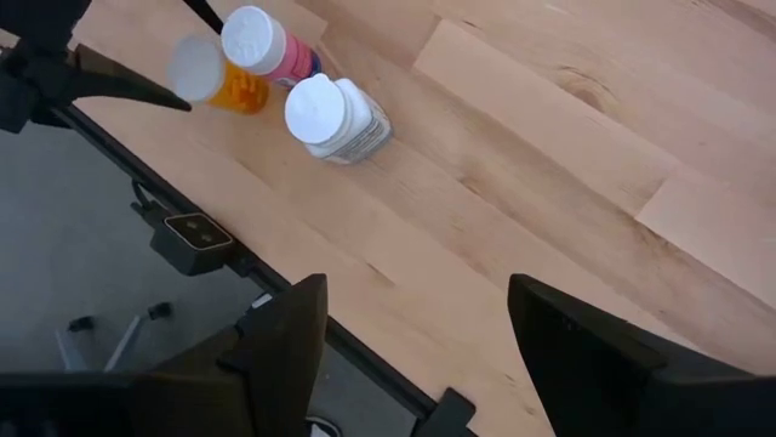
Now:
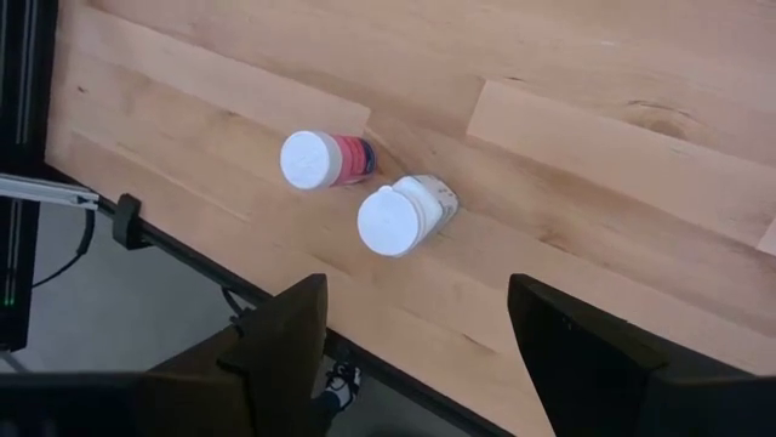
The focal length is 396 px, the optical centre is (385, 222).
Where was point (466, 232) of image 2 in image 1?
[392, 162]
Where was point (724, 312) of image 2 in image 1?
[599, 273]
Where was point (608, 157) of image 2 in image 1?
[534, 114]
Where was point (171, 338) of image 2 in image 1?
[68, 270]
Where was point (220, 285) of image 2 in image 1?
[131, 178]
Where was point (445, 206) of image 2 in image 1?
[375, 119]
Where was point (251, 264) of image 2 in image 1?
[170, 159]
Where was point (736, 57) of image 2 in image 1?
[654, 47]
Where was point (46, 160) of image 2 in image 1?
out of view
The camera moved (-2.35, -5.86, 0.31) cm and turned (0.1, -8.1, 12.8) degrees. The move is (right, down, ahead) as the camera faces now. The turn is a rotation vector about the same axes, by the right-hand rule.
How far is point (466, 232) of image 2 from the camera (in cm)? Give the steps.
In image 1: (392, 162)
Lens distortion: small
With the camera's turn undone = (392, 162) rotated by (-0.1, 8.1, -12.8) degrees = (434, 156)
Shift in y = 156 - 232 = -76 px
Pixels from centre = 156 - 222 = -66 px
Depth = (focal length * move down - pixels from centre * move ahead) / shift = (396 * (-5.86) - (-66) * 0.31) / (-76) = (-2320.56 - (-20.46)) / (-76) = -2300.1 / (-76) = 30.3 cm
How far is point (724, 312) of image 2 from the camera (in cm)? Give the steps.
In image 1: (599, 273)
Lens distortion: small
With the camera's turn undone = (599, 273) rotated by (-0.1, 8.1, -12.8) degrees = (684, 219)
Shift in y = 219 - 312 = -93 px
Pixels from centre = 219 - 222 = -3 px
Depth = (focal length * move down - pixels from centre * move ahead) / shift = (396 * (-5.86) - (-3) * 0.31) / (-93) = (-2320.56 - (-0.93)) / (-93) = -2319.63 / (-93) = 24.9 cm
